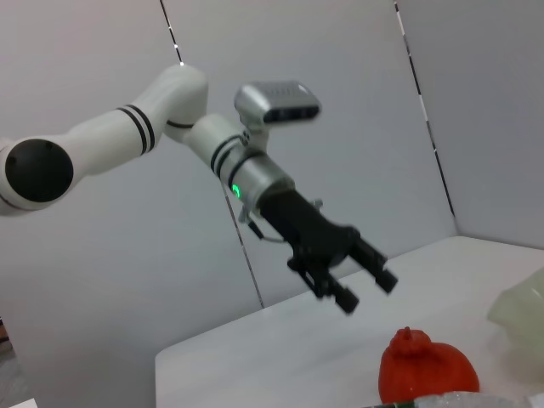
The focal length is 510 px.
pixel (276, 190) further from lens than pixel (257, 239)
Format: JSON
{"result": false}

From pixel (257, 239), how far is pixel (170, 156)? (Unit: inches) Format: JSON
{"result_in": 8.4}

is pixel (399, 387) more distant from the lens than pixel (438, 232)
Format: JSON
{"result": false}

